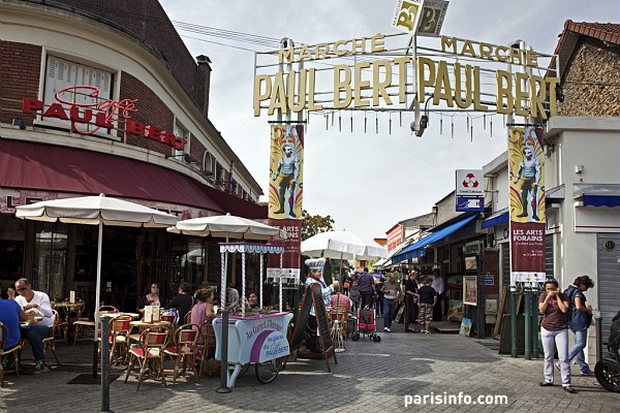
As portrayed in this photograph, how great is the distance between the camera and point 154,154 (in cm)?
1395

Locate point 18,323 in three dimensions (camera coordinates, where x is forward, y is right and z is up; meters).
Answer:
(8.08, -4.18, -1.68)

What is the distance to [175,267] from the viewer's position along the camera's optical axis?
56.9ft

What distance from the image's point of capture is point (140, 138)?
13758 mm

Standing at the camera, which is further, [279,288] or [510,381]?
[279,288]

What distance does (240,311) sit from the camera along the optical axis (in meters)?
8.72

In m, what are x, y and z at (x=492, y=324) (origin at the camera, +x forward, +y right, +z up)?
(14.59, 4.71, -3.06)

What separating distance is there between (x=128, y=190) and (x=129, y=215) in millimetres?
2899

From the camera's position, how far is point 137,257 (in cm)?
1488

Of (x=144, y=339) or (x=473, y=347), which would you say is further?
(x=473, y=347)

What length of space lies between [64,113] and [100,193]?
2565 millimetres

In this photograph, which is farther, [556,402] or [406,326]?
[406,326]

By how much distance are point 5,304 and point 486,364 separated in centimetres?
796

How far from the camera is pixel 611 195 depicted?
1061 centimetres

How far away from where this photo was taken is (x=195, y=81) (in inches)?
909

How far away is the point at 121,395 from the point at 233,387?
148 centimetres

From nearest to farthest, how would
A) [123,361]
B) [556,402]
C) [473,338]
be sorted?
1. [556,402]
2. [123,361]
3. [473,338]

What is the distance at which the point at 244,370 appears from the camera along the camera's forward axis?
28.5 ft

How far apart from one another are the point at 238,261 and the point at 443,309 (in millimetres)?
7537

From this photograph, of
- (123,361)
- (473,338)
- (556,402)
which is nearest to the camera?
(556,402)

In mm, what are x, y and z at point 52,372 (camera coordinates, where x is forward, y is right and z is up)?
(8688, -3967, -2552)

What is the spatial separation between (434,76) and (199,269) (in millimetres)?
10475

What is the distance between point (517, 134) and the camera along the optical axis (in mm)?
11633
